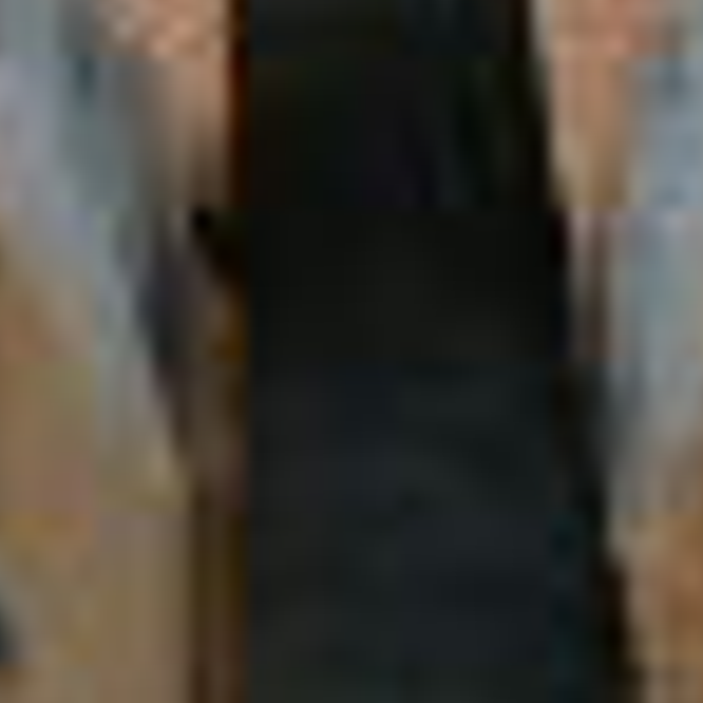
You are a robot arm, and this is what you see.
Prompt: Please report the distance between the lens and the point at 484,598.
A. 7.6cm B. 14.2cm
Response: B

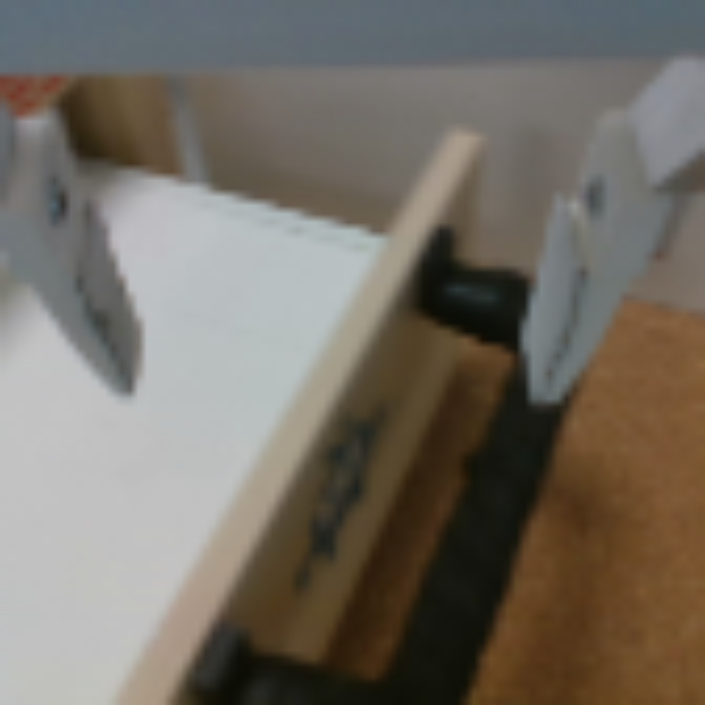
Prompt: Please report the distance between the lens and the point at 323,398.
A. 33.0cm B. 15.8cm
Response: A

